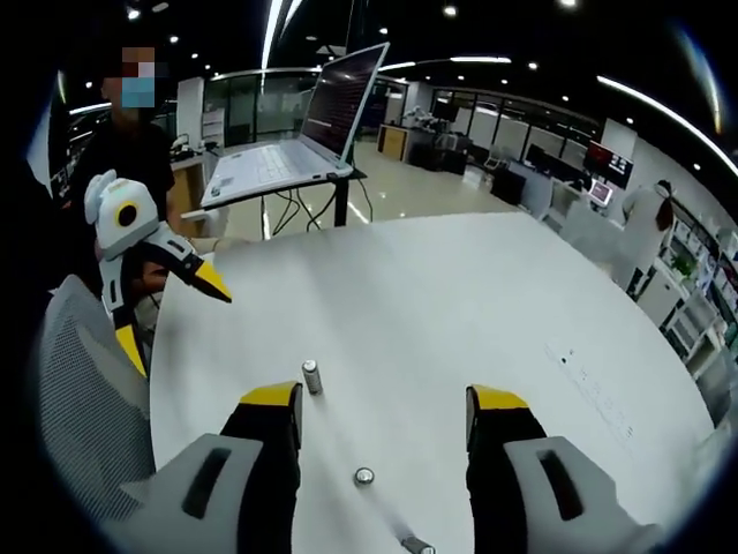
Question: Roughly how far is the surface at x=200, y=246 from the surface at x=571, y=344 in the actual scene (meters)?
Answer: About 1.125m.

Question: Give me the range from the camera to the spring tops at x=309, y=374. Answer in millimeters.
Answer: I'd say 224mm.

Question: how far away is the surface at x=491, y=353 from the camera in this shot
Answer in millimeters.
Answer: About 316mm.

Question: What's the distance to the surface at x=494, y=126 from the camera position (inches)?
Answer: It's about 164.4in away.

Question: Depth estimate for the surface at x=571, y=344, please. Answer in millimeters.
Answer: Maybe 337mm.

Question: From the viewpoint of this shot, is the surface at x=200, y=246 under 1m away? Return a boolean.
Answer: true

